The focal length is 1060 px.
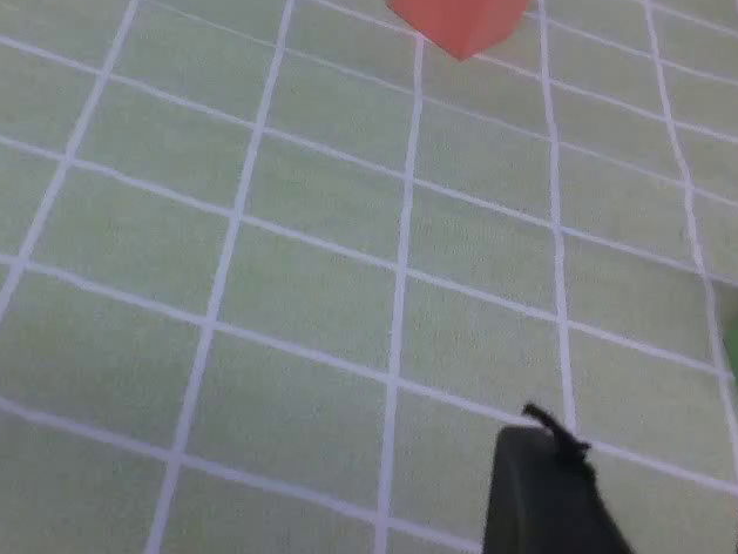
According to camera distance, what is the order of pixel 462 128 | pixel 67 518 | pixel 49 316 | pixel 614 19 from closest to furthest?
pixel 67 518 → pixel 49 316 → pixel 462 128 → pixel 614 19

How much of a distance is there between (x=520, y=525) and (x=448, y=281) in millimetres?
202

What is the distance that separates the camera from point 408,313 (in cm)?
28.7

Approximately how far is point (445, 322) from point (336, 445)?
5.6cm

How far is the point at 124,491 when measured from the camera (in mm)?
220

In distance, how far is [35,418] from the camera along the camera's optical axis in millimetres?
223

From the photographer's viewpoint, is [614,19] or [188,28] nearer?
[188,28]

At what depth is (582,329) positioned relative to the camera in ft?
1.01

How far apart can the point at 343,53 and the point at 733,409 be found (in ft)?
0.53

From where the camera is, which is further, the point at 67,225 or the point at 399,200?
the point at 399,200

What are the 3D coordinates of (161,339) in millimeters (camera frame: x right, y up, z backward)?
(-49, -15, -250)

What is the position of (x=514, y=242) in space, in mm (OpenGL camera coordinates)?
(43, 10, -323)

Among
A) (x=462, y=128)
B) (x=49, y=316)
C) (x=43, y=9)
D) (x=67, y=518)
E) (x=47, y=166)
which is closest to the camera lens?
(x=67, y=518)

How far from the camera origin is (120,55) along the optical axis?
0.31 metres

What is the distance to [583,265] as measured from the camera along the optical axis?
0.33 m

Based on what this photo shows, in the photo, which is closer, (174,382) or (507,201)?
(174,382)

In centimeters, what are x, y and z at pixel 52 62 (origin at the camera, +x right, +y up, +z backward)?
(-9.2, 6.3, -30.1)

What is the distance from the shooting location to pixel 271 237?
286mm

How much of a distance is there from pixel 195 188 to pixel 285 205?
2.6 centimetres

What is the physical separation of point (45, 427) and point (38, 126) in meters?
0.10

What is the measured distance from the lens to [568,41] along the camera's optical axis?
0.41 m

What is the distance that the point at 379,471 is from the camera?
0.818 feet

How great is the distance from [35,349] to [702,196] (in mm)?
238
